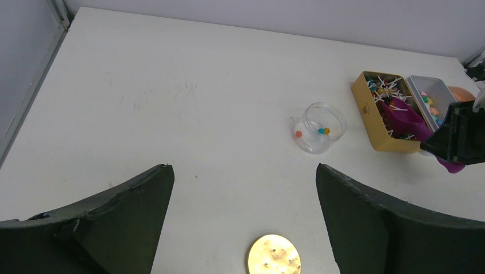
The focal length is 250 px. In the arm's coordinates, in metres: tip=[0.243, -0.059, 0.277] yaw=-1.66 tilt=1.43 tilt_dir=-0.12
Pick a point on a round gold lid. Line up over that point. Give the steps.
Round gold lid: pixel (273, 257)
Going straight down, the gripper lands at: (209, 242)
Gap right in the picture ~ 0.096 m
Gap up in the picture ~ -0.019 m
Picture right, in the arm's axes = (cos(yaw), sin(yaw)) = (cos(-1.66), sin(-1.66)) = (-0.089, -0.996)
Picture up, in the arm's axes = (-sin(yaw), cos(yaw)) = (0.996, -0.089)
Move = gap right * picture right + gap up * picture up = 0.096 * (-0.089, -0.996) + (-0.019) * (0.996, -0.089) = (-0.027, -0.094) m
Target = tip + move = (0.243, -0.059) + (-0.027, -0.094) = (0.216, -0.153) m
Length of the move = sqrt((-0.027)**2 + (-0.094)**2) = 0.098 m
Lined up to begin with (within 0.02 m)? 0.098 >= 0.02, so no
